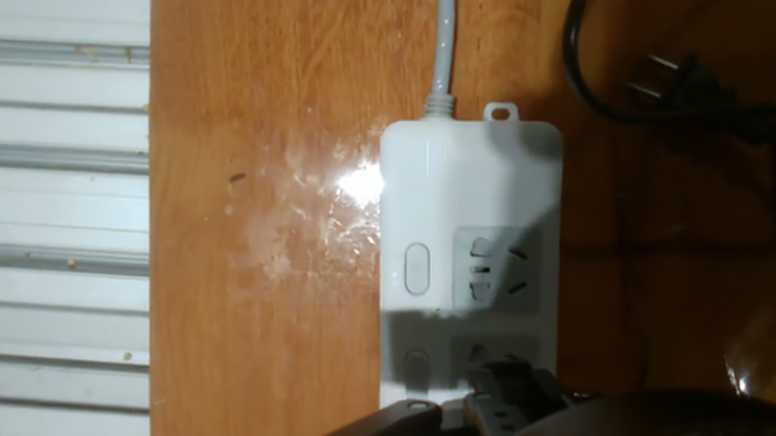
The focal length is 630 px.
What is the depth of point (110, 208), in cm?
28.1
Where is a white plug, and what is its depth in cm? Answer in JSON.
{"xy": [471, 171], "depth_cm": 23.7}
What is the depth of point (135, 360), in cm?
28.9
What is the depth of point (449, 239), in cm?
24.1
